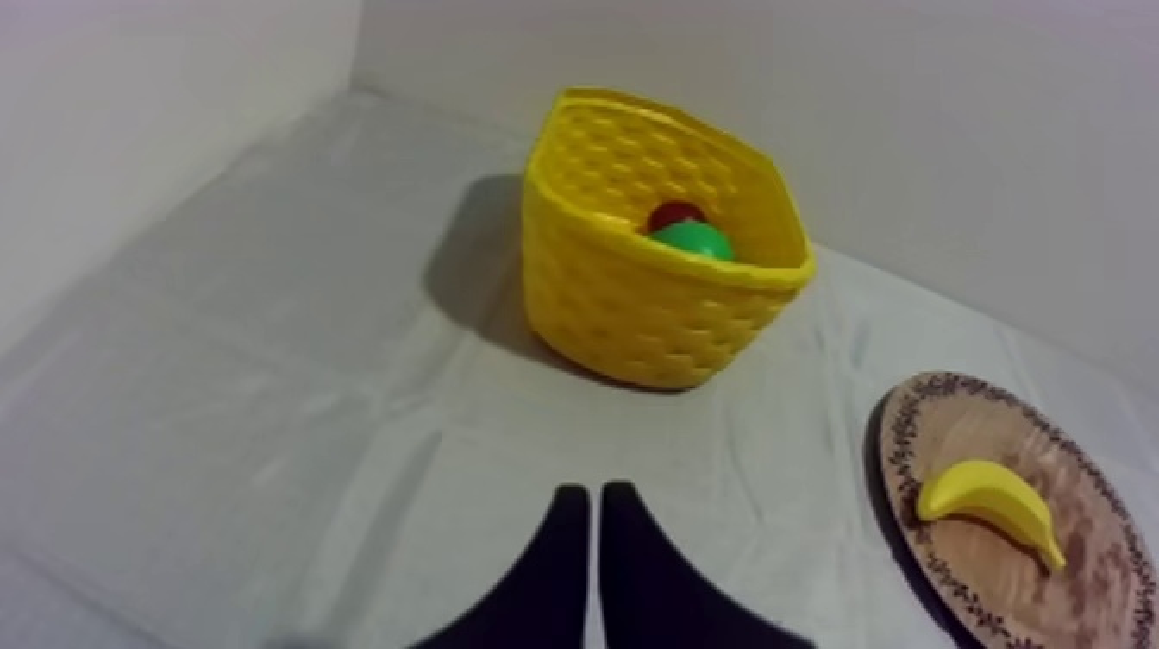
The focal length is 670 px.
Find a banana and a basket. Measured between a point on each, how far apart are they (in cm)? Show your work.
Banana: pixel (992, 504), depth: about 38.3 cm
Basket: pixel (639, 259), depth: about 33.6 cm
Offset across the image: about 29.7 cm
Depth offset = 38.3 - 33.6 = 4.7 cm
Straight-line distance = sqrt(offset across the image^2 + depth offset^2) = sqrt(29.7^2 + 4.7^2) = 30.1 cm
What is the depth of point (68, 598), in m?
0.21
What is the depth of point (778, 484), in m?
0.38
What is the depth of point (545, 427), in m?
0.37
